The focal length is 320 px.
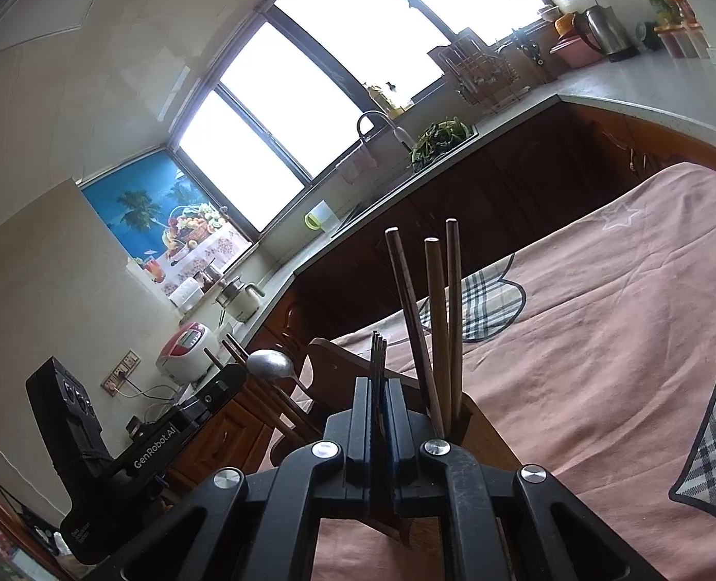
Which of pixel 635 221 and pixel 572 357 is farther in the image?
pixel 635 221

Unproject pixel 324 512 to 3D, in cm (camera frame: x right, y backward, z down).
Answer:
(-0.9, -6.7, 5.7)

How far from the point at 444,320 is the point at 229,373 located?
16.9 cm

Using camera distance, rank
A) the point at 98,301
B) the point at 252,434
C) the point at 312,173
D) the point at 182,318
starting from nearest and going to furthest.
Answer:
1. the point at 252,434
2. the point at 98,301
3. the point at 182,318
4. the point at 312,173

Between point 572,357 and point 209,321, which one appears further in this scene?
point 209,321

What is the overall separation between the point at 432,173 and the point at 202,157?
197.8 cm

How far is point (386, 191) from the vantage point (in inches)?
59.46

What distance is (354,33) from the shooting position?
141.8 cm

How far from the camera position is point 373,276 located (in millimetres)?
1461

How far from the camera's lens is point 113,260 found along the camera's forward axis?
1.388 meters

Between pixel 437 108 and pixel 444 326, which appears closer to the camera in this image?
pixel 444 326

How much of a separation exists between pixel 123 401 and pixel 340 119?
6.530 ft

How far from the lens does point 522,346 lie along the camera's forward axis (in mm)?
291

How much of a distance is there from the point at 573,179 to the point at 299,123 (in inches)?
65.45

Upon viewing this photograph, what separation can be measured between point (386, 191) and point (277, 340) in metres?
0.888

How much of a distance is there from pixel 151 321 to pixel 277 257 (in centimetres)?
108.7

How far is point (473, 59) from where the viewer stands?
1070 mm

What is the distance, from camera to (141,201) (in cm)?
178.3

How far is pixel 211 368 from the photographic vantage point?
4.129ft

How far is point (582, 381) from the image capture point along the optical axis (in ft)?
0.683

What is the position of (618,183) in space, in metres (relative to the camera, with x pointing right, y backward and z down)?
(0.804, -0.697, -0.347)

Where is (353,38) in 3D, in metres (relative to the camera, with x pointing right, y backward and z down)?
(-0.041, -1.441, -1.497)

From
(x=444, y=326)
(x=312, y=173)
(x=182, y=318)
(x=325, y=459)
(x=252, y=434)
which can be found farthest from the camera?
(x=312, y=173)
